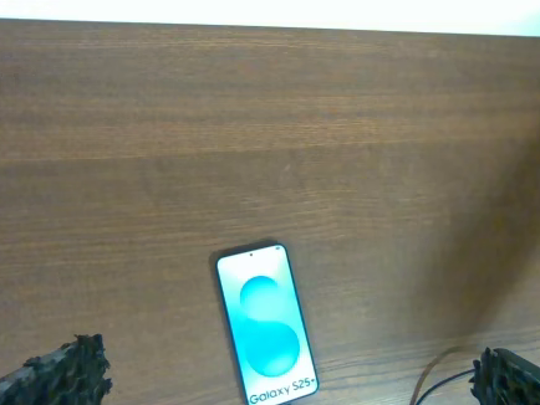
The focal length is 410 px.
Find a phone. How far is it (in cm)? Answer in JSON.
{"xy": [254, 272], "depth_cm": 41.4}
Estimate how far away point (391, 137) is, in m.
0.490
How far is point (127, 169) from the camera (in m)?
0.406
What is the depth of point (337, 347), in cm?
43.4
